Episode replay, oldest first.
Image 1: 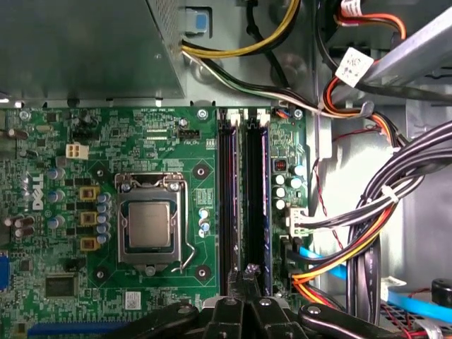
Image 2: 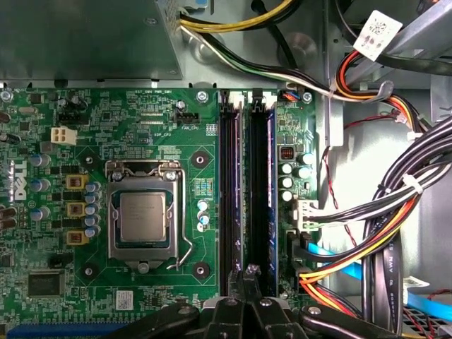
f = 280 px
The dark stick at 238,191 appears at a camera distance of 19 centimetres.
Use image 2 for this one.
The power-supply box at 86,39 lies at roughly 14 centimetres from the camera.
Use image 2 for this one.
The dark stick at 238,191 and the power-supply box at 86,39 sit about 12 centimetres from each other.
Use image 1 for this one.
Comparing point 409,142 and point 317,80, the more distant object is point 317,80.
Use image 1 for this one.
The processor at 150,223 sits 20 centimetres from the camera.
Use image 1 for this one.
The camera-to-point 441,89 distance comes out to 17 centimetres.
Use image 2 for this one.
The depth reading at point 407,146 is 21 centimetres.
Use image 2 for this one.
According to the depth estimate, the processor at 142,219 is 18 centimetres from the camera.
